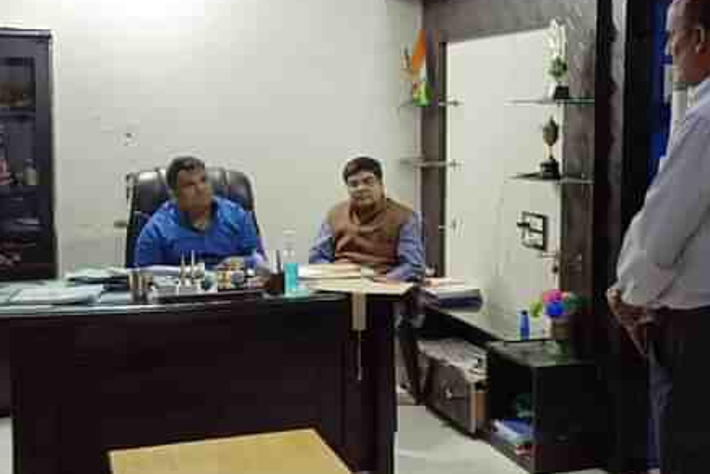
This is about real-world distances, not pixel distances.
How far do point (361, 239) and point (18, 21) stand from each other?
6.51 ft

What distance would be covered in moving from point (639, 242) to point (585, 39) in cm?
158

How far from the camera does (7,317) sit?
2872 mm

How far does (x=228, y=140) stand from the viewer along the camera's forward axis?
4812 mm

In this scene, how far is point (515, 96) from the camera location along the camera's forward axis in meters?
3.98

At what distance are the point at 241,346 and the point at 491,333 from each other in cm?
142

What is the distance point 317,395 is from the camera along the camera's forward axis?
3.25m

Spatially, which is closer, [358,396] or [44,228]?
[358,396]

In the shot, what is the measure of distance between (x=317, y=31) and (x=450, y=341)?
5.90ft

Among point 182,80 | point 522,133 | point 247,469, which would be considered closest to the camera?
point 247,469

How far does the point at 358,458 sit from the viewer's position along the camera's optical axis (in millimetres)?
3324

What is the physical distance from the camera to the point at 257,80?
4.82m

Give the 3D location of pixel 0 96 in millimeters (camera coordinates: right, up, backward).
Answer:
(-1600, 637, -4154)

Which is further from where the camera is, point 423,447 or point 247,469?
point 423,447

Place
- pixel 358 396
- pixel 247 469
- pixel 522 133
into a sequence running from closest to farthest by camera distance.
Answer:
pixel 247 469, pixel 358 396, pixel 522 133

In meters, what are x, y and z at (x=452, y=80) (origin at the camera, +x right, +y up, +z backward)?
(0.50, 0.81, -4.65)

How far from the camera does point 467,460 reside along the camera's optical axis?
11.8ft

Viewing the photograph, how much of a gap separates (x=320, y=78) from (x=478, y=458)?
2.26 metres

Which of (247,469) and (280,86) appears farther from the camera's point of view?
(280,86)

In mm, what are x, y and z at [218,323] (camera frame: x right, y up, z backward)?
(-458, -291, -3102)

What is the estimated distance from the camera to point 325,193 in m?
5.00

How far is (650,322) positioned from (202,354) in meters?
1.55

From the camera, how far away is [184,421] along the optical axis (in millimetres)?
3115
